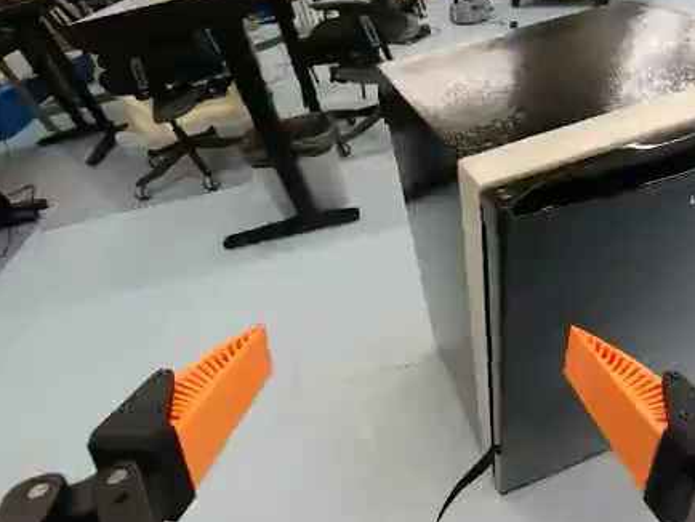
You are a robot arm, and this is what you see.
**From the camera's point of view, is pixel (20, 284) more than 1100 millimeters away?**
yes

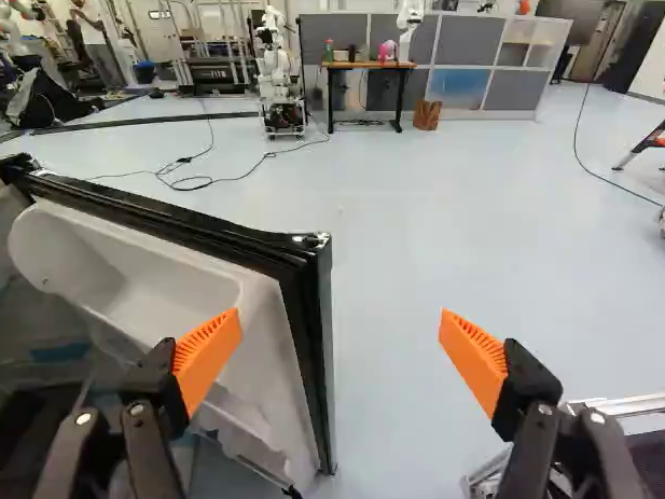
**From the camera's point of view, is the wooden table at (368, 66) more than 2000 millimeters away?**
yes

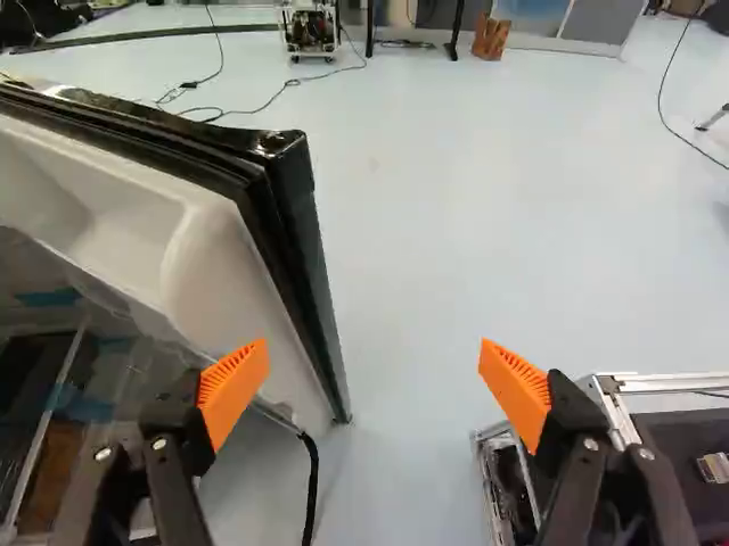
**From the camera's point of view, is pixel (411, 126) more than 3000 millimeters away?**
no

